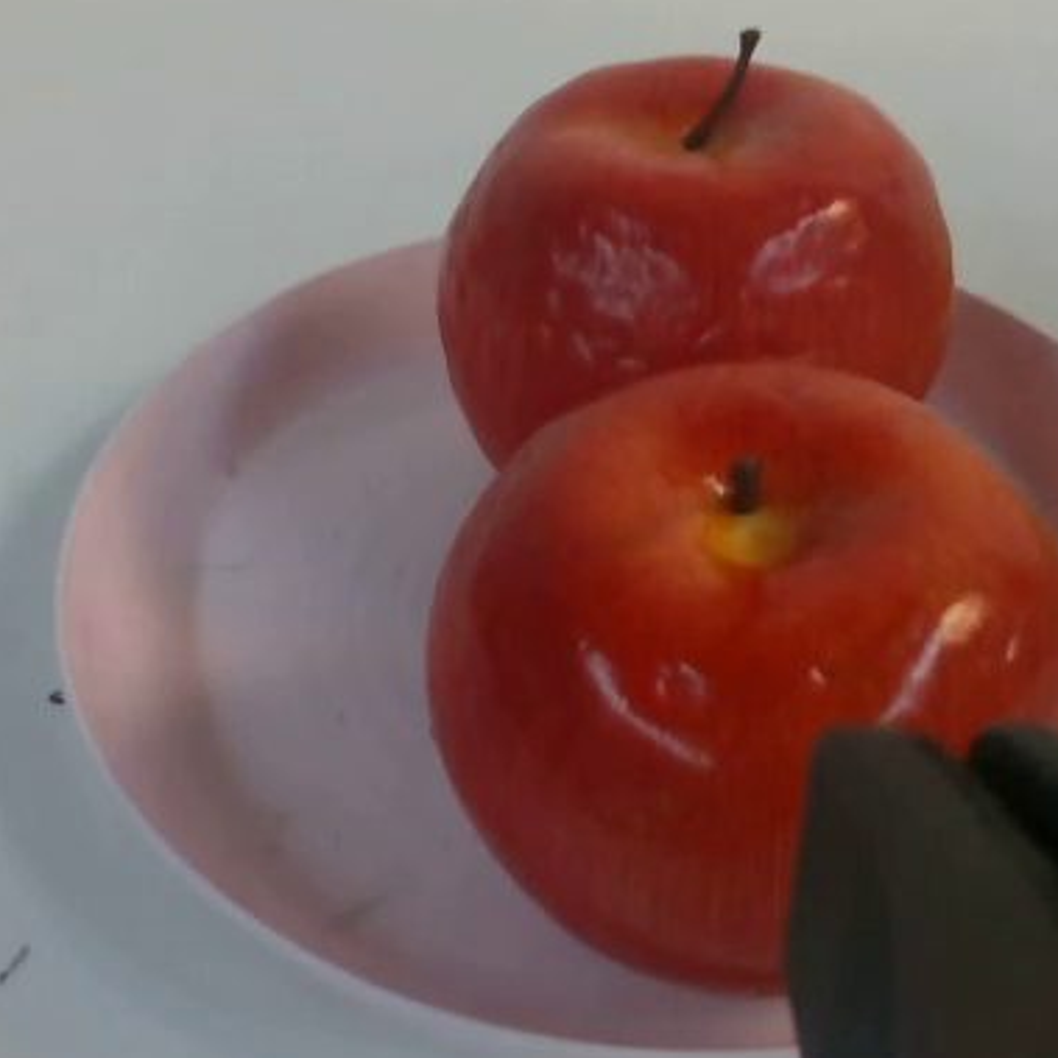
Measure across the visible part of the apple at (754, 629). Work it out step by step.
Actual size ≈ 7.7 cm
Opposite edges: (492, 847), (976, 446)
Size in the image = √((976 − 492)² + (847 − 446)²) = 629 px
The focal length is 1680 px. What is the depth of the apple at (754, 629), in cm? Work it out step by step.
Distance from the camera = focal length × actual size / size in the image = 1680 × 7.7 / 629 = 20.6 cm
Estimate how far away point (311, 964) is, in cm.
22.5
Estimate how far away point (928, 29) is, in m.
0.42
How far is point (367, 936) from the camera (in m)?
0.25
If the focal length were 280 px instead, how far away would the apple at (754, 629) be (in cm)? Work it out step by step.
Distance from the camera = focal length × actual size / size in the image = 280 × 7.7 / 629 = 3.4 cm
